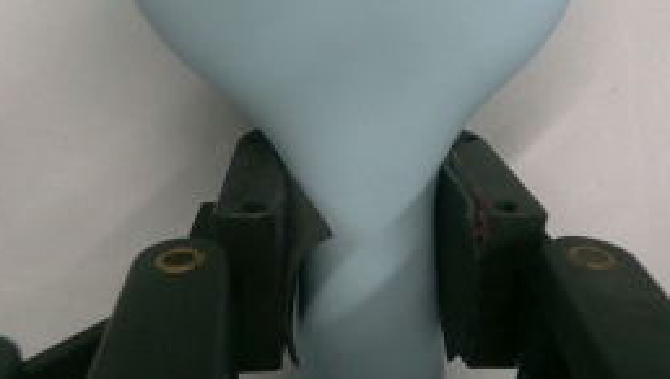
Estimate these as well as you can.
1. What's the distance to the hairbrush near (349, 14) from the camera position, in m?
0.076
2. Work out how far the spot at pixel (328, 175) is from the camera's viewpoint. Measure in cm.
8.7
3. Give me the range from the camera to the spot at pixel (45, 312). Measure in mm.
106
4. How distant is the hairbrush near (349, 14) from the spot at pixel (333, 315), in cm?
4.5
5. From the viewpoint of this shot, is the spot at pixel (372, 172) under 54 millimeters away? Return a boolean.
False
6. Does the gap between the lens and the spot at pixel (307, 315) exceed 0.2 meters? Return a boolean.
False
